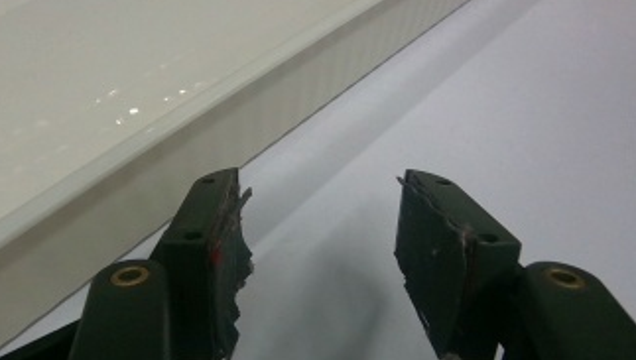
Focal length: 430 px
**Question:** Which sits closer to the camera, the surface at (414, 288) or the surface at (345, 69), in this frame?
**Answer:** surface at (414, 288)

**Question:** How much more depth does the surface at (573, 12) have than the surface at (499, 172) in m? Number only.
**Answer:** 0.065

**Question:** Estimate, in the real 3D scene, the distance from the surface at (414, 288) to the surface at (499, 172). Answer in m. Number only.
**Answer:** 0.068

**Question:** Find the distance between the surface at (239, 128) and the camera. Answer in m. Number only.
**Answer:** 0.116

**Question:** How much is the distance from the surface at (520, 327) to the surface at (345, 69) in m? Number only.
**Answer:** 0.100

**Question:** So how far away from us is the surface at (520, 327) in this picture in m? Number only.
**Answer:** 0.069

